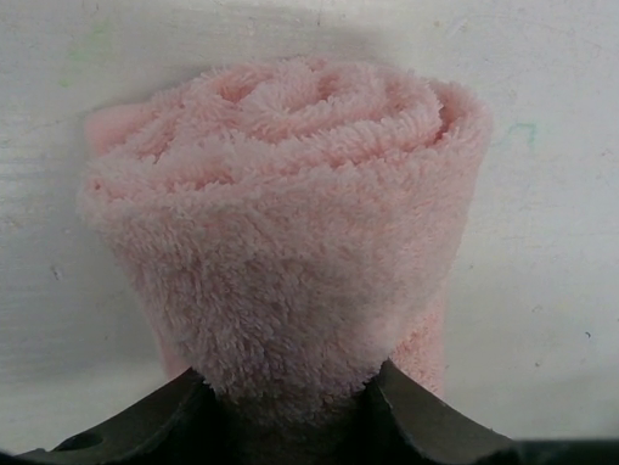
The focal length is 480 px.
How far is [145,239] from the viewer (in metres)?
0.09

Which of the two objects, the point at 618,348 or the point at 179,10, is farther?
the point at 618,348

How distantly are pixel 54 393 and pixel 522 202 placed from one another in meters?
0.18

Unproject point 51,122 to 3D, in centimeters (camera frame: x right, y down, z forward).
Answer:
(-6.4, -2.7, 12.0)

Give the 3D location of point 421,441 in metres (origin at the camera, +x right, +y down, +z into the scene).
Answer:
(0.016, 0.030, 0.065)

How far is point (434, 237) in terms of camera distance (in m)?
0.10

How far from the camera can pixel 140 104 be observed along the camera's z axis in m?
0.12

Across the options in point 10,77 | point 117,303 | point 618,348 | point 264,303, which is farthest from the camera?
point 618,348

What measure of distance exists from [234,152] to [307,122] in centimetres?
1.6

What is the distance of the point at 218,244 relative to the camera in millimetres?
87

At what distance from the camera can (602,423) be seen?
26.9 centimetres

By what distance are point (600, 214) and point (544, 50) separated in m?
0.08

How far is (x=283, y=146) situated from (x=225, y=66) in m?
0.05

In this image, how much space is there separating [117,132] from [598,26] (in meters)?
0.16

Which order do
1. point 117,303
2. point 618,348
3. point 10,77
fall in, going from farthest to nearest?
1. point 618,348
2. point 117,303
3. point 10,77

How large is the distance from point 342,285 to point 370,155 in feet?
0.08

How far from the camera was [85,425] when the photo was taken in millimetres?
156

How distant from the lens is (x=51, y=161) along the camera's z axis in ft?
0.40

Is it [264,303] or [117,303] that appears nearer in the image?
[264,303]

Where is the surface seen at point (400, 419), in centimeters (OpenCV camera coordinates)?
(1.5, 3.2, 7.8)

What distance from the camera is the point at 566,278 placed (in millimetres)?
206

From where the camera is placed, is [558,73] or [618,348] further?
[618,348]

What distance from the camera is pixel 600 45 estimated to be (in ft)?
0.54
